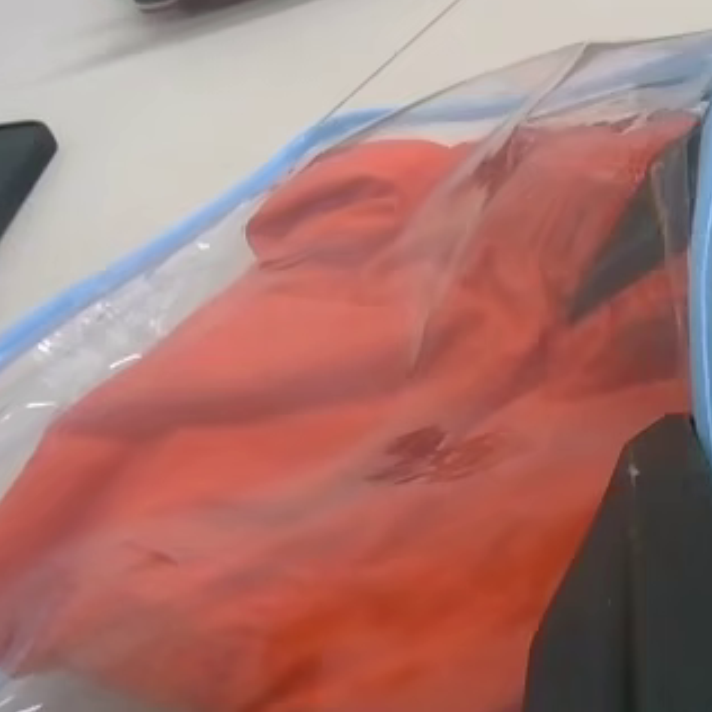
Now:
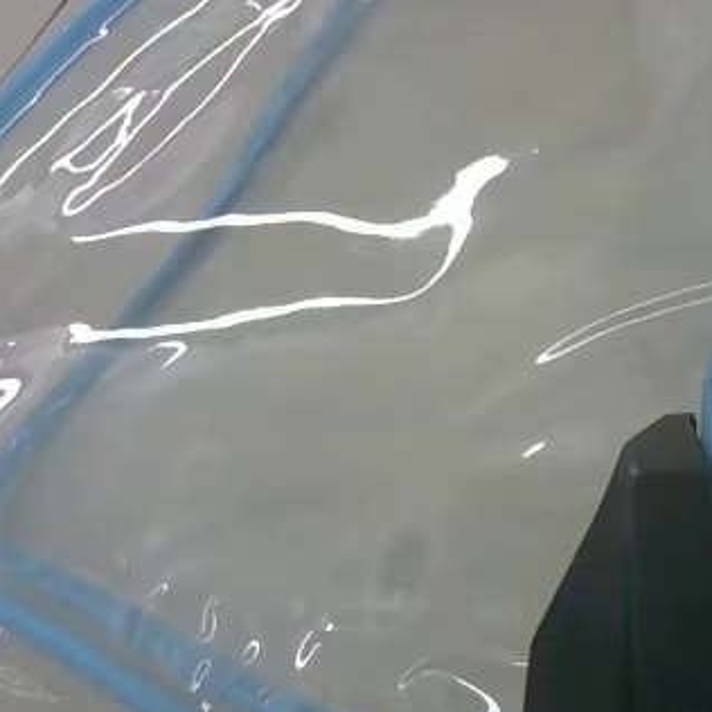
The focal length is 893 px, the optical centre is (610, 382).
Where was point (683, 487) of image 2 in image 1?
on the gripper
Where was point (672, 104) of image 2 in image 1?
hidden
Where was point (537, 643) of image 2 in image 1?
on the gripper
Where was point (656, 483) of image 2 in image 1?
on the gripper
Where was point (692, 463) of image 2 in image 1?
on the gripper
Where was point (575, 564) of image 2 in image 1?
on the gripper
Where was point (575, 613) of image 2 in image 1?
on the gripper
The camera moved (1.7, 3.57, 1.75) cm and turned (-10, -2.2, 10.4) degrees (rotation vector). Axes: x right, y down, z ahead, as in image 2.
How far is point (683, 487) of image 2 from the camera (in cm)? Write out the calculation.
Match in image 1: it moves with the camera, so can't triangulate
Depth by eye ≈ 7.4 cm
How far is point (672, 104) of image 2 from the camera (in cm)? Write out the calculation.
Match in image 1: hidden, so can't triangulate
Depth by eye ≈ 18.0 cm
